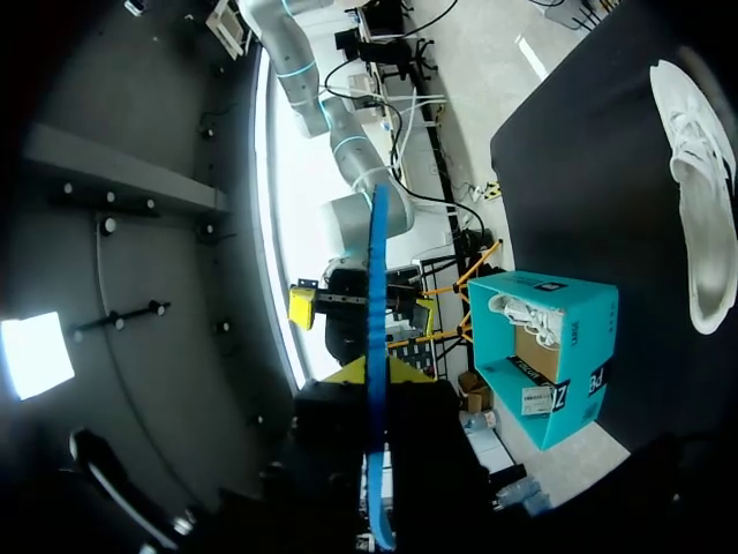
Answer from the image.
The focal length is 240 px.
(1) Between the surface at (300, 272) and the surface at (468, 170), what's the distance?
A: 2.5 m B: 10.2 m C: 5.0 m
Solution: A
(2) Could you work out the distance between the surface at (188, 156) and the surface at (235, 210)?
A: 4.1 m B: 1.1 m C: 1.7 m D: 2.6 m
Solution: B
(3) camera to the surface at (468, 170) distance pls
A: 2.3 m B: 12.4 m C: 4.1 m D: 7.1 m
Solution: A
